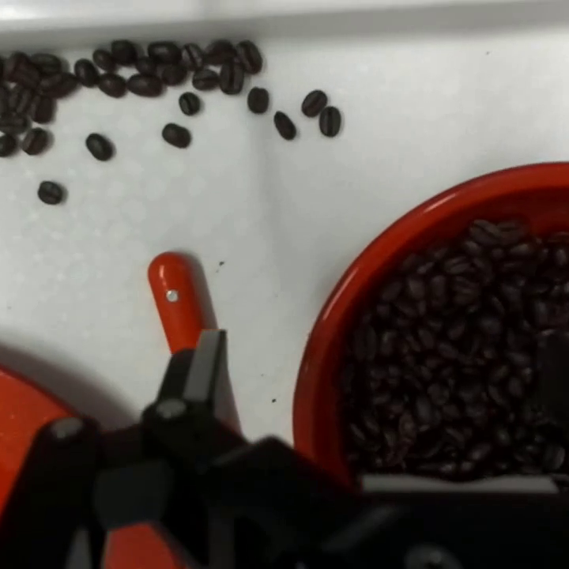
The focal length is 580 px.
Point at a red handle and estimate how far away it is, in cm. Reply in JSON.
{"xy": [178, 310], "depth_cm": 22.7}
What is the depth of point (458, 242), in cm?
20.6
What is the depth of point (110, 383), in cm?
24.5
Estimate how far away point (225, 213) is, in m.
0.23
